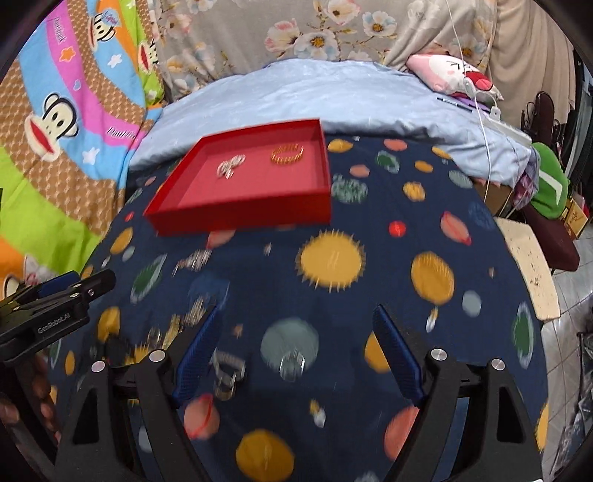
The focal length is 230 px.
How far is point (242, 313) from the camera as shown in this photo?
207mm

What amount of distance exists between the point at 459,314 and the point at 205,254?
0.284m

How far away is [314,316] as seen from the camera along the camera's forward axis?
198mm

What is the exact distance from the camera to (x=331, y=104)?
1.576ft

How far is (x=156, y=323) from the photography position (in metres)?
0.206

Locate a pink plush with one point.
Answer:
(452,73)

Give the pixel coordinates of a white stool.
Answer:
(530, 267)

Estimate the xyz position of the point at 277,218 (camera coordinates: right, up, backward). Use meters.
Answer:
(-0.023, 0.035, -0.257)

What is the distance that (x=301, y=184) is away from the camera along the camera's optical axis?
32.2cm

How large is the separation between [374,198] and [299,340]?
0.667 feet

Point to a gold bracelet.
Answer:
(287, 154)

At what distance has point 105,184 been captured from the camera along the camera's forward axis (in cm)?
39.4

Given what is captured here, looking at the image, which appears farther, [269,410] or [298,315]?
[298,315]

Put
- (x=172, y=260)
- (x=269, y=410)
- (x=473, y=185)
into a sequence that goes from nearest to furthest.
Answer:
(x=269, y=410), (x=172, y=260), (x=473, y=185)

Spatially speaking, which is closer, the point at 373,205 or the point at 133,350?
the point at 133,350

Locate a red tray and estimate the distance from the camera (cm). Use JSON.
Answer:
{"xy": [241, 217], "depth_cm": 25.7}

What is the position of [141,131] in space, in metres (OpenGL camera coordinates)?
(-0.499, 0.378, -0.536)

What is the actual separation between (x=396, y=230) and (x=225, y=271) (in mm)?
197

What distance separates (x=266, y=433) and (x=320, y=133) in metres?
0.401

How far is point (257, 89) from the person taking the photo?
0.706 metres

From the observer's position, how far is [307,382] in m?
0.161

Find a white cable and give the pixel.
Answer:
[481, 111]
